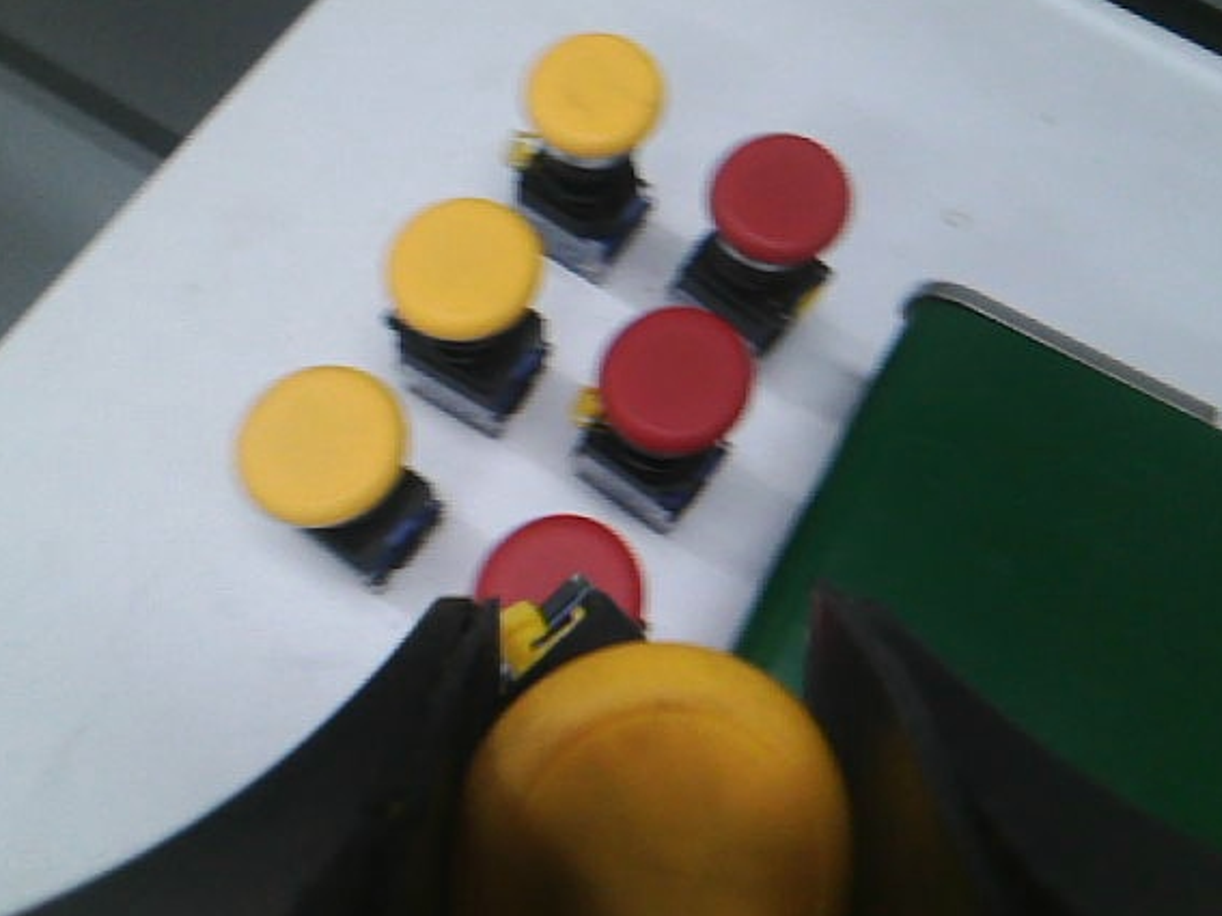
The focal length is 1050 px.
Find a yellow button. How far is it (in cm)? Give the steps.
Position in the image: (651, 809)
Edges: (464, 816), (848, 816)
Size in the image = 848 - 464 = 384 px
True size ≈ 3.7 cm
Distance = focal length * true size / size in the image = 1050 * 3.7 / 384 = 10.1 cm
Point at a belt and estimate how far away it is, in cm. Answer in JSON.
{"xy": [1078, 583], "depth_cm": 24.8}
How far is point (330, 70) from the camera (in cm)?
36.3
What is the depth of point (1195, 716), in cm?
24.0
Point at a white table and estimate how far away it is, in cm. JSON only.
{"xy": [132, 583], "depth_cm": 30.0}
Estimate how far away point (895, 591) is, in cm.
24.4
